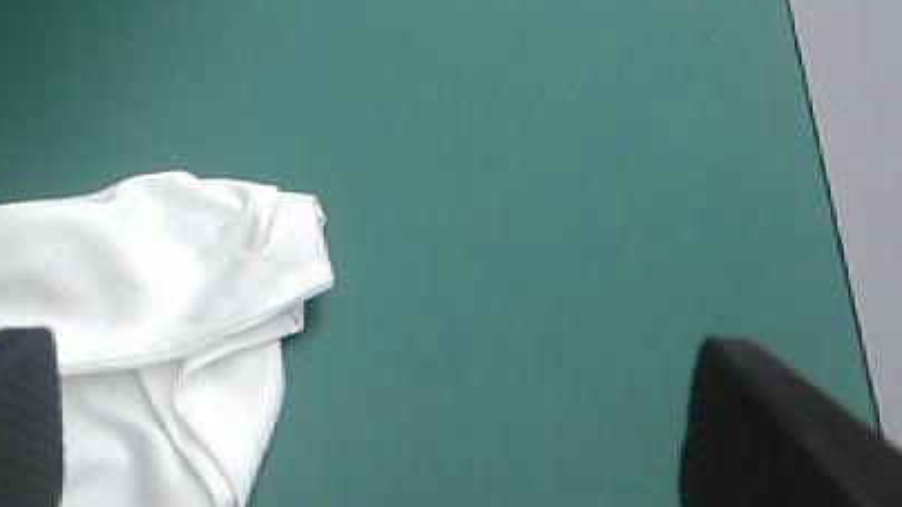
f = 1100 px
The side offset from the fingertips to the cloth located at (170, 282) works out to 3 in left.
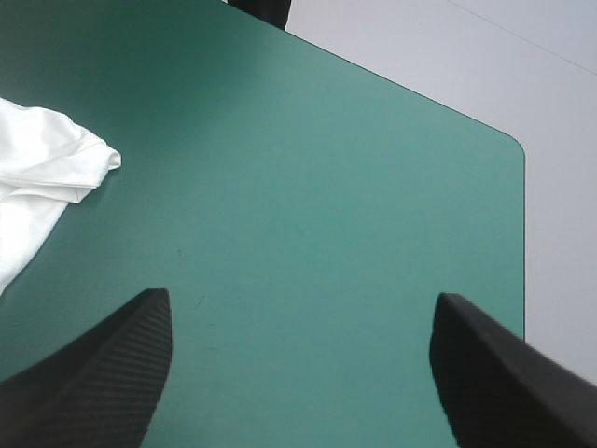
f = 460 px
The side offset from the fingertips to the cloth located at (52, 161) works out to 9 in left.
